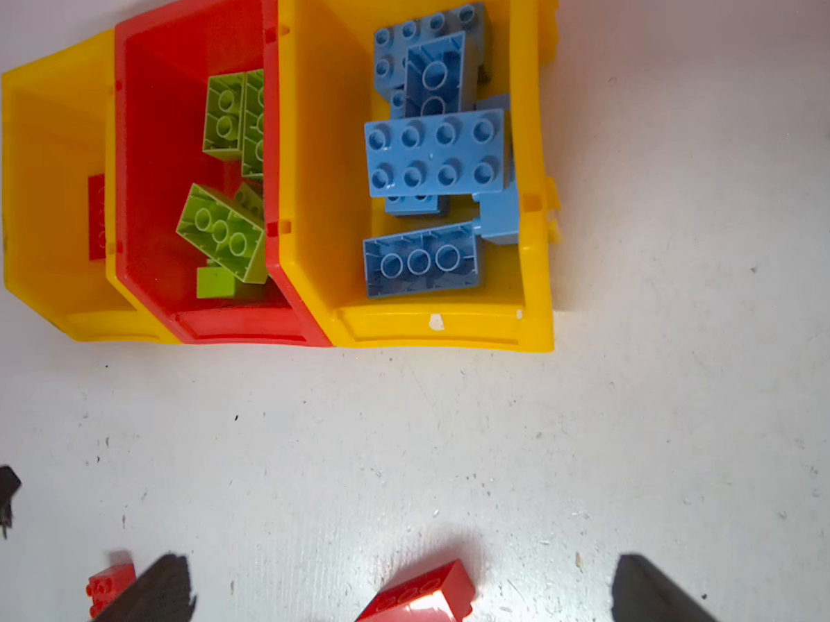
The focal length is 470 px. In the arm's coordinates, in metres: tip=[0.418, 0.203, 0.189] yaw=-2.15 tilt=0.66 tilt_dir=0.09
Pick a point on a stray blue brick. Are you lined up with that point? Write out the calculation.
Stray blue brick: at (428, 259)
Spot straight below the gripper: (532, 425)
Gap right in the picture ≈ -0.046 m
Gap up in the picture ≈ 0.083 m
Picture right, in the arm's axes = (cos(yaw), sin(yaw)) = (cos(-2.15), sin(-2.15)) = (-0.547, -0.837)
Picture up, in the arm's axes = (-sin(yaw), cos(yaw)) = (0.837, -0.547)
Move = gap right · picture right + gap up · picture up = -0.046 · (-0.547, -0.837) + 0.083 · (0.837, -0.547) = (0.095, -0.007) m
Goal = tip + move = (0.418, 0.203) + (0.095, -0.007) = (0.513, 0.196) m
Distance to move = √(0.095² + (-0.007)²) = 0.095 m
Lined up (within 0.02 m)? 0.095 ≥ 0.02, so no
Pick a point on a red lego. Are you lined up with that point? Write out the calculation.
Red lego: at (419, 609)
Spot straight below the gripper: (532, 425)
Gap right in the picture ≈ -0.054 m
Gap up in the picture ≈ -0.089 m
Picture right, in the arm's axes = (cos(yaw), sin(yaw)) = (cos(-2.15), sin(-2.15)) = (-0.547, -0.837)
Picture up, in the arm's axes = (-sin(yaw), cos(yaw)) = (0.837, -0.547)
Move = gap right · picture right + gap up · picture up = -0.054 · (-0.547, -0.837) + (-0.089) · (0.837, -0.547) = (-0.045, 0.094) m
Goal = tip + move = (0.418, 0.203) + (-0.045, 0.094) = (0.373, 0.297) m
Distance to move = √((-0.045)² + 0.094²) = 0.104 m
Lined up (within 0.02 m)? 0.104 ≥ 0.02, so no
